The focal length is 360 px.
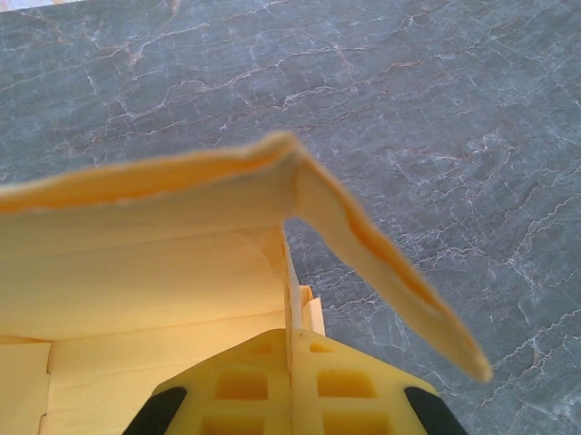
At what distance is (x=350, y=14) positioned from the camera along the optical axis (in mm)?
297

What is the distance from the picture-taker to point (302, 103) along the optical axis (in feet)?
0.858

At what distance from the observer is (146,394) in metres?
0.176

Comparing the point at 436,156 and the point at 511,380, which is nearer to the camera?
the point at 511,380

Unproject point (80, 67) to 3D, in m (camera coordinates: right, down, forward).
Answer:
(-0.178, -0.123, 0.292)

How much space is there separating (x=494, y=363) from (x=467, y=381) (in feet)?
0.057

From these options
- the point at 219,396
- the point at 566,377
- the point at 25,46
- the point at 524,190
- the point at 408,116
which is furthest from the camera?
the point at 25,46

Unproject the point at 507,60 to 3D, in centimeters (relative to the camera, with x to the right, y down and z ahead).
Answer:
(16.2, -11.7, 26.6)

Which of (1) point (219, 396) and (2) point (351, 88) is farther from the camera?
(2) point (351, 88)

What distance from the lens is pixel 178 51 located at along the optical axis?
293mm

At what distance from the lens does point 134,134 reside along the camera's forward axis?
260 mm

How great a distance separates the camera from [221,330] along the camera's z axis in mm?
186

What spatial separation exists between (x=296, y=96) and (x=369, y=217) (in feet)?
0.360

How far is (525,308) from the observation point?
19.4 cm

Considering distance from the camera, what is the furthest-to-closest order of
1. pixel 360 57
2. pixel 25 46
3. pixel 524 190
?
1. pixel 25 46
2. pixel 360 57
3. pixel 524 190

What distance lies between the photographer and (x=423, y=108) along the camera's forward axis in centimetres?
25.3

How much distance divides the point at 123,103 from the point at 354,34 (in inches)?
7.56

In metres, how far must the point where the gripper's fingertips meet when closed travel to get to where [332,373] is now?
0.024

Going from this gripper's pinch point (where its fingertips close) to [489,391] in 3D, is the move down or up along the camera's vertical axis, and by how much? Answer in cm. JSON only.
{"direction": "down", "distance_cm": 5.5}

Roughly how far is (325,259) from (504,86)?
18.6cm

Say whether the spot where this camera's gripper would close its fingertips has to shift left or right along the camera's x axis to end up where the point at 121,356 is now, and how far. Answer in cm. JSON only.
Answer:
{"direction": "left", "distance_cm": 8.9}

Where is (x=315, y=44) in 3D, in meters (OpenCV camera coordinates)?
(0.017, -0.137, 0.285)

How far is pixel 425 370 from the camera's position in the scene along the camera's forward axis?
0.608ft

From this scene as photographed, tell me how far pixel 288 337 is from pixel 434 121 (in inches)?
8.44

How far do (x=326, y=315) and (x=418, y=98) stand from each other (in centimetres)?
16.9

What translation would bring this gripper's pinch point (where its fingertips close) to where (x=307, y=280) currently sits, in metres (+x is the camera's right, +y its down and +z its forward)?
(0.007, 0.003, 0.115)
